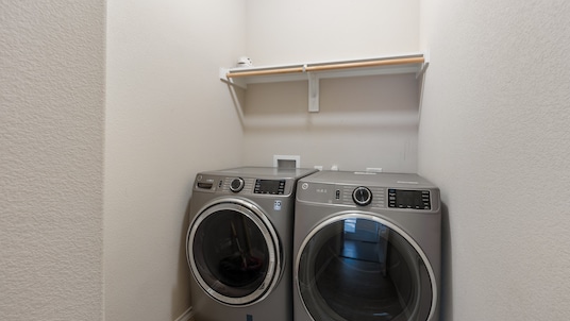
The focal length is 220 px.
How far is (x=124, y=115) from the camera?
1.05 meters

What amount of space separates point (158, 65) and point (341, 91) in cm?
123

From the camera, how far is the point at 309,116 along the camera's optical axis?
1.80 meters

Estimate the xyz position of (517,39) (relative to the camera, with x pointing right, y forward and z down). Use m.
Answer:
(0.52, 0.42, -0.27)

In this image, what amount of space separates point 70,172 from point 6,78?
7.3 inches

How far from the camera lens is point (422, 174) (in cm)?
136

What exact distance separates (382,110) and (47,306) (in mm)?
1787

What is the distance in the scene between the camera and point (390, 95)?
157 cm

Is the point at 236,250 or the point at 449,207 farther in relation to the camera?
the point at 236,250

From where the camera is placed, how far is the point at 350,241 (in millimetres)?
1001

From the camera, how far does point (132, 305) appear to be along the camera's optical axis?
1.11m

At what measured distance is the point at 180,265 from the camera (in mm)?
1367

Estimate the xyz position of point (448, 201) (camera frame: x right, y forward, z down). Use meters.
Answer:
(0.72, 0.88, 0.18)

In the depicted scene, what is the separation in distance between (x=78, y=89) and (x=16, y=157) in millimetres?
166

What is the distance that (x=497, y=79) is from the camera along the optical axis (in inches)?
19.6

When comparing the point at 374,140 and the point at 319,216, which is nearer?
the point at 319,216

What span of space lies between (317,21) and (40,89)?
1810 mm

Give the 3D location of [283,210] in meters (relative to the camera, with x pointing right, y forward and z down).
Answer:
(0.01, 1.13, 0.26)

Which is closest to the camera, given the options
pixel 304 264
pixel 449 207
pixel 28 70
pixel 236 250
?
pixel 28 70

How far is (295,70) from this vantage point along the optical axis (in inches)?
59.3

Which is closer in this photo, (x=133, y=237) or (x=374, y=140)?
(x=133, y=237)

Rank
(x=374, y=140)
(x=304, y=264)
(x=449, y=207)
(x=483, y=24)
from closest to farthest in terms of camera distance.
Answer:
(x=483, y=24) → (x=449, y=207) → (x=304, y=264) → (x=374, y=140)

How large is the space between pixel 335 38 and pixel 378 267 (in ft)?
5.42
